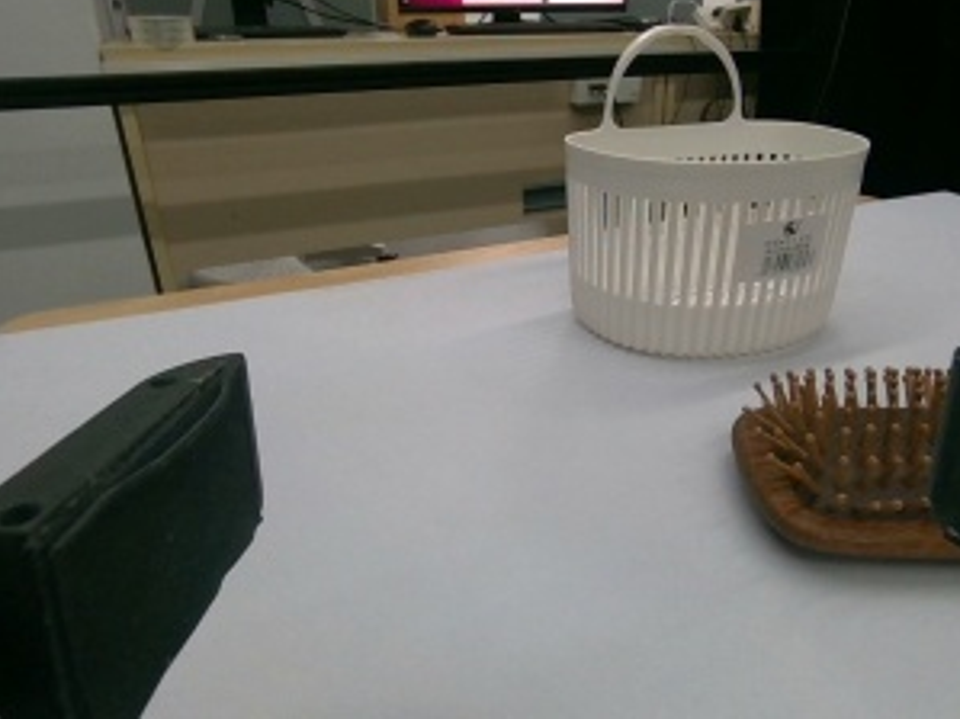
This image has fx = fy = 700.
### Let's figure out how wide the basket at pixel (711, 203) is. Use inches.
I'd put it at 5.7 inches.

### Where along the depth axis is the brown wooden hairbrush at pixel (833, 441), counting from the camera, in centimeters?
I'd estimate 23.4 centimeters.

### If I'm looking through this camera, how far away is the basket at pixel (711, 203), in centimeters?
Close to 31.3 centimeters.

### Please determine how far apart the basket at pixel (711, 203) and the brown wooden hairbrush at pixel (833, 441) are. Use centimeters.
Just about 12.4 centimeters.

